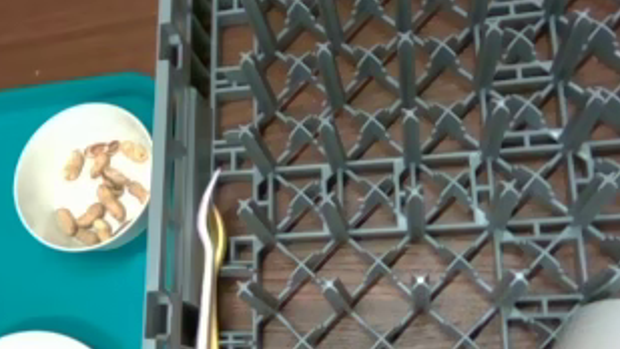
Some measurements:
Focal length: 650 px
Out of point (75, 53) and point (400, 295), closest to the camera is point (400, 295).
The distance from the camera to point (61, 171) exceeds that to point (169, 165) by 100mm.
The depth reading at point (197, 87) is 501mm.
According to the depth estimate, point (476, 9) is 501mm from the camera.
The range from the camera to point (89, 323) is 492mm.
